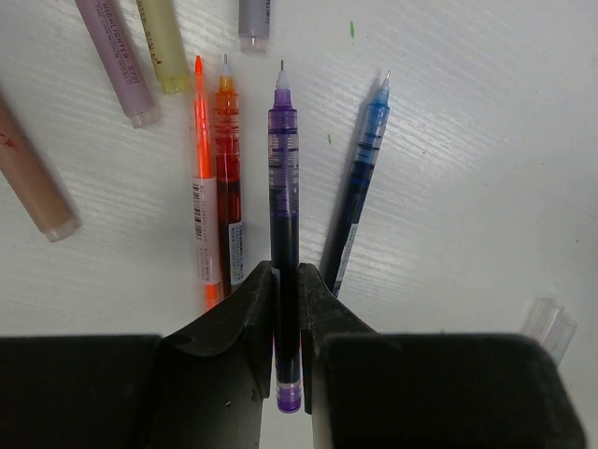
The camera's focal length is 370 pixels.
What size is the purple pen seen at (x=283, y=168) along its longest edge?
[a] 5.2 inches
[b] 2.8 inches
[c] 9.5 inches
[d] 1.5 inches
[a] 5.2 inches
